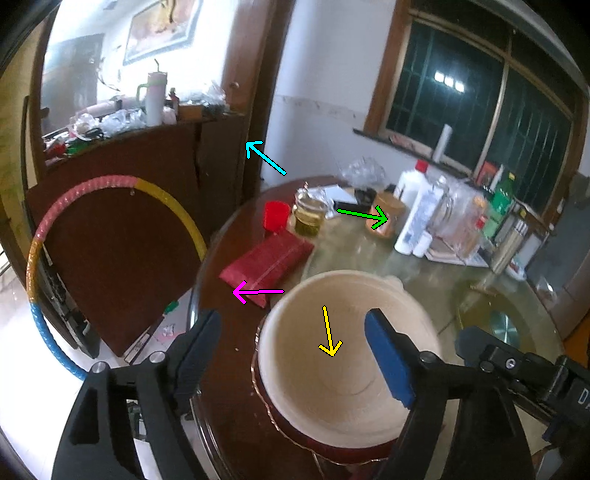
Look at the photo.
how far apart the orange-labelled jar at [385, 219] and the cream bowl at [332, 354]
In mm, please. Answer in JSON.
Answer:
{"result_mm": 342}
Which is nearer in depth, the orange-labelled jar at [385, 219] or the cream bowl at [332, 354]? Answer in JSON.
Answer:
{"result": "cream bowl"}
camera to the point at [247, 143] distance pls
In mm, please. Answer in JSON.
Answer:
{"result_mm": 1543}
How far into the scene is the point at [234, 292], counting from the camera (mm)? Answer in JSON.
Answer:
{"result_mm": 325}
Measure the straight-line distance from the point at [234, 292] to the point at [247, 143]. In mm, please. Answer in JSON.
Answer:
{"result_mm": 1511}
